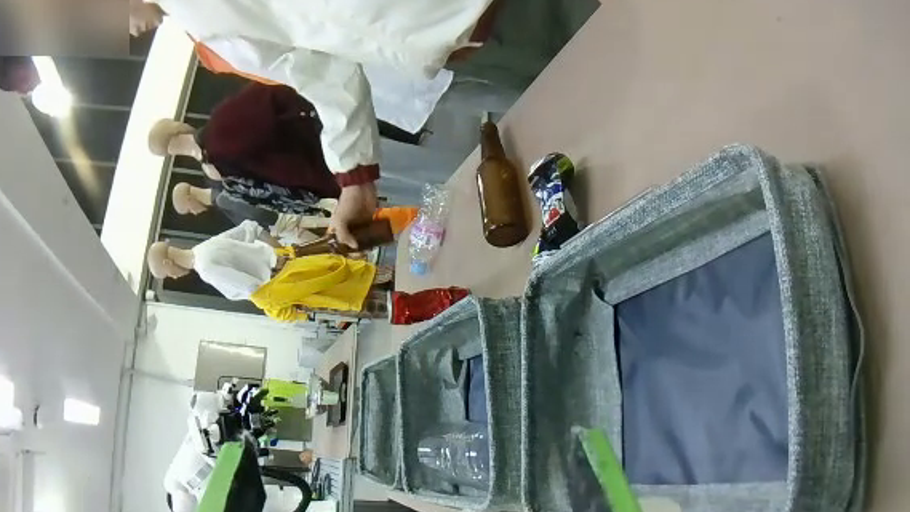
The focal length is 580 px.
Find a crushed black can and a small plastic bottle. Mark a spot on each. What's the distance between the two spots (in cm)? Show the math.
Crushed black can: pixel (552, 173), depth ≈ 58.0 cm
Small plastic bottle: pixel (427, 228), depth ≈ 102.3 cm
Offset across the image ≈ 10.9 cm
Depth offset = 102.3 − 58.0 = 44.3 cm
Total distance = √(offset across the image² + depth offset²) = √(10.9² + 44.3²) = 45.6 cm
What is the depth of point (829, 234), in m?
0.252
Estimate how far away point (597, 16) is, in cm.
57.4
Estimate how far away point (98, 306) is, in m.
4.323
